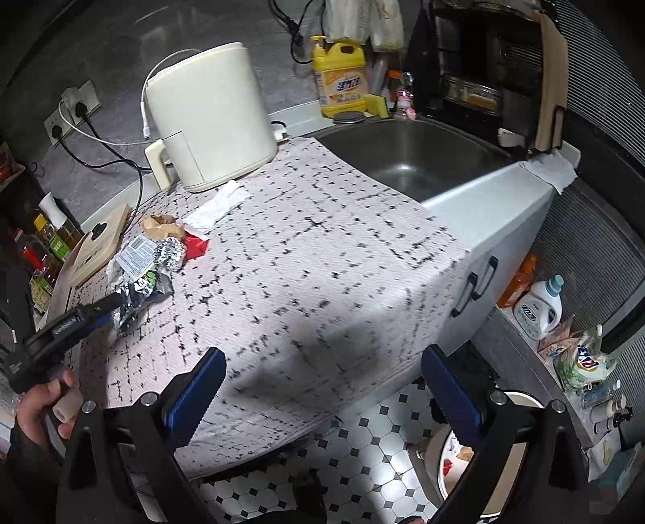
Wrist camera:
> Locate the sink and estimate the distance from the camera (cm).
(407, 157), 57.2 centimeters
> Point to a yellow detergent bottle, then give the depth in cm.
(343, 81), 48.5 centimeters
